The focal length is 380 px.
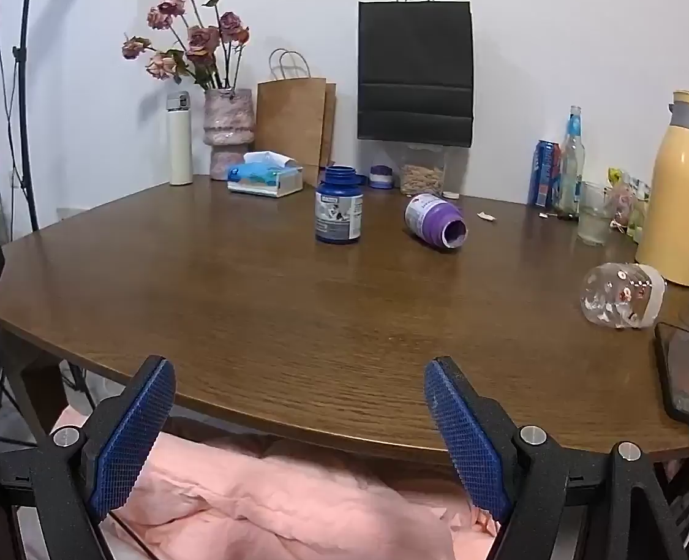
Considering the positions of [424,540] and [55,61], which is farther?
[55,61]

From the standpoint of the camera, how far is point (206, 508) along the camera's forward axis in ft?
0.786

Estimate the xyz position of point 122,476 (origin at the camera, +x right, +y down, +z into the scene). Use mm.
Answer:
(-48, 45, 65)

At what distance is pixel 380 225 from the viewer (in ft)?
1.969

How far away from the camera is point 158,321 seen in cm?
30.2

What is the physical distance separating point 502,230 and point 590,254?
16.9 centimetres

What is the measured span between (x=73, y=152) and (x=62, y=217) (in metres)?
0.297

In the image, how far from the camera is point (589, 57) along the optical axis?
0.671 metres

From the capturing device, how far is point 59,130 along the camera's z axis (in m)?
1.057

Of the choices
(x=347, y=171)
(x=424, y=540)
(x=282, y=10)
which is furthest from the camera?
(x=282, y=10)

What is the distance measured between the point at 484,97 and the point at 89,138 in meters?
1.280

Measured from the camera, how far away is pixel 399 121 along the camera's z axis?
740 millimetres

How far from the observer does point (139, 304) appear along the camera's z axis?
1.063ft

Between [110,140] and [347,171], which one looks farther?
[110,140]

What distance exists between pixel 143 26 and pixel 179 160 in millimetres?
538

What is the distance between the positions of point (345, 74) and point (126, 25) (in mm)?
759

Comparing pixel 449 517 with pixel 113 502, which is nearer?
pixel 113 502

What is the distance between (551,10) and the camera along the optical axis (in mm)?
644

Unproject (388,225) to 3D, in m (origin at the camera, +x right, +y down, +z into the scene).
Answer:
(0.072, -0.088, 0.602)

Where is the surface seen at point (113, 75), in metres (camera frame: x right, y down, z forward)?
(-0.746, -0.671, 0.932)

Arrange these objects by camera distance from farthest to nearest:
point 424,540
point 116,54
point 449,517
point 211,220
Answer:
point 116,54, point 211,220, point 449,517, point 424,540

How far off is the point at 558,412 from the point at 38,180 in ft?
5.923

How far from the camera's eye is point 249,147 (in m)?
0.899
